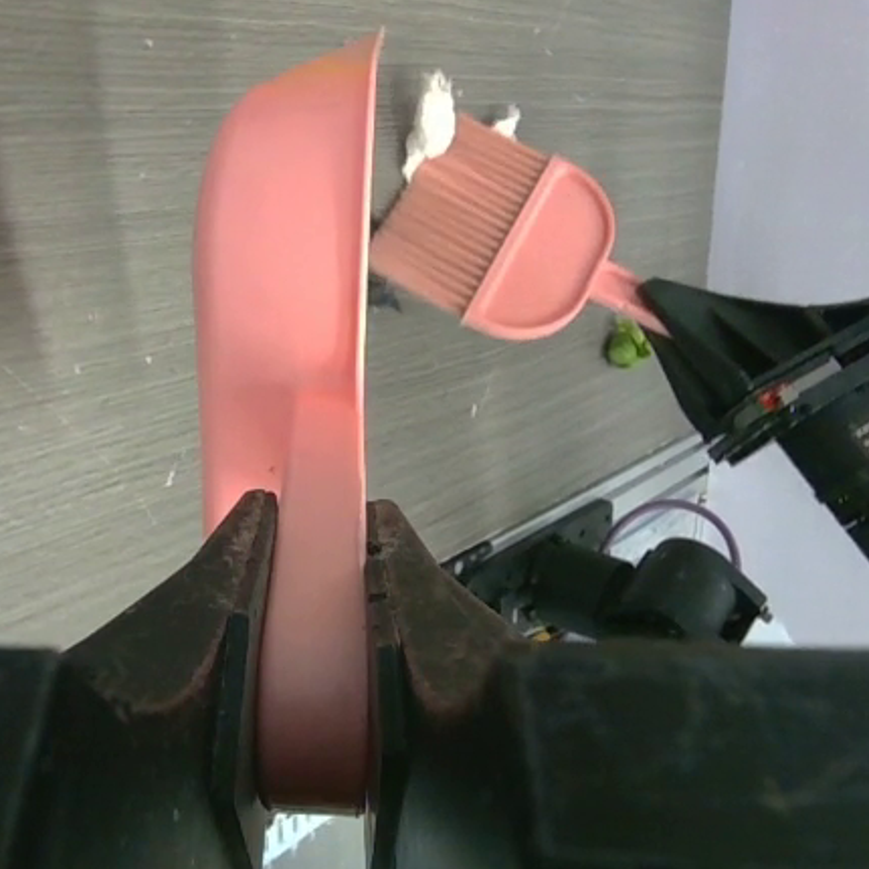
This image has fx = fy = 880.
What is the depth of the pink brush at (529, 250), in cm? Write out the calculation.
True size ≈ 15.3 cm
Edge pixels: (412, 182), (664, 329)
Size in pixels = √((664 - 412)² + (329 - 182)²) = 292 px
Distance = focal length · true size / size in pixels = 880 · 15.3 / 292 = 46.1 cm
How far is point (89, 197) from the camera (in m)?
0.35
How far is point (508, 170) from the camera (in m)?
0.46
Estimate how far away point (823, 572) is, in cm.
80.9
